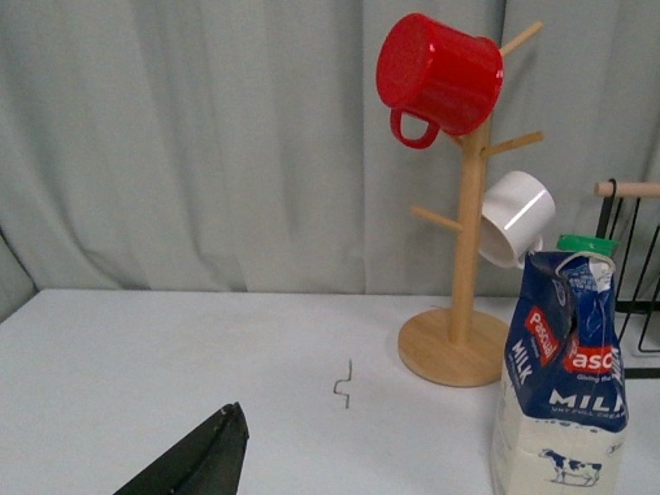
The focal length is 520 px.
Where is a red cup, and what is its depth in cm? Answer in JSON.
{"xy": [437, 72], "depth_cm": 34.8}
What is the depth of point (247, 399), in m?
0.472
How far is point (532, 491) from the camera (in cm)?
33.7
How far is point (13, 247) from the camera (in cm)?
58.6
